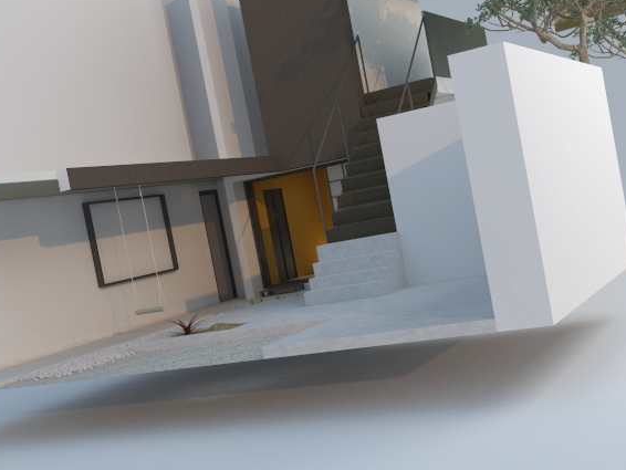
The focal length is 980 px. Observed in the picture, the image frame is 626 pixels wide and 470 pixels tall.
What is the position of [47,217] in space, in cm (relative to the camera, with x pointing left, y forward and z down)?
(377, 1391, -25)

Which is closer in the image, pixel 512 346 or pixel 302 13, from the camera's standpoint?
pixel 512 346

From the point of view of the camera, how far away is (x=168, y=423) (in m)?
10.5

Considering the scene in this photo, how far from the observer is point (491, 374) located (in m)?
9.77

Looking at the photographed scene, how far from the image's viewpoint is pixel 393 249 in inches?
503

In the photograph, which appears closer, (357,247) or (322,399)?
(322,399)

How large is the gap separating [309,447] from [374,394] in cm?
189

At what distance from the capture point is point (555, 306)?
8.15 metres

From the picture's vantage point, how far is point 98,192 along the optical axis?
15.0 meters

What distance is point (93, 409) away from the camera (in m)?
12.4

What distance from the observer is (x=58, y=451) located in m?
10.0

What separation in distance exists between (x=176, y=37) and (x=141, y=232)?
14.1ft

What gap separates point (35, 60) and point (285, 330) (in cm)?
607

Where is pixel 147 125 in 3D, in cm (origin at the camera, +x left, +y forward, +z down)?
(275, 1636, -182)

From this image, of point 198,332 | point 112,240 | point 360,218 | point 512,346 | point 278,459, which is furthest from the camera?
point 112,240

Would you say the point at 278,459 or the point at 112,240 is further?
the point at 112,240

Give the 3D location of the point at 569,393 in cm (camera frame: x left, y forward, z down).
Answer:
(-219, 830, 135)

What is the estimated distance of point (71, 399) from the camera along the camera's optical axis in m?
13.7

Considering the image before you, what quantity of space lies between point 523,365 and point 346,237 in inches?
163

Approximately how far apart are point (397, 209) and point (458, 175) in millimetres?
950

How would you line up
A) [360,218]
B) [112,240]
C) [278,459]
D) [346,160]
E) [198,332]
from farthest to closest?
[346,160]
[112,240]
[360,218]
[198,332]
[278,459]

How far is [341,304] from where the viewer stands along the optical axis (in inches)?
477

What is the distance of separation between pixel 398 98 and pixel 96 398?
20.7ft
